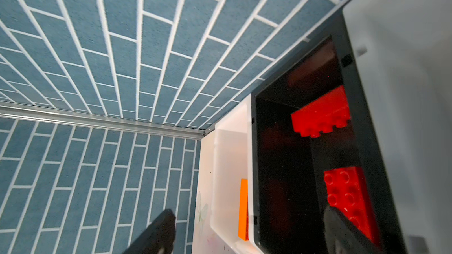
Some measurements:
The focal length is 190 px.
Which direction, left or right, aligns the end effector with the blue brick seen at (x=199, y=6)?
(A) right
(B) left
B
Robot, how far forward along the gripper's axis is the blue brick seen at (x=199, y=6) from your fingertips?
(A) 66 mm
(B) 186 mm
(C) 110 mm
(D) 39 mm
B
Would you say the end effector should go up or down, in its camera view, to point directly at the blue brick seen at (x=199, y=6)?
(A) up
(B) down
A
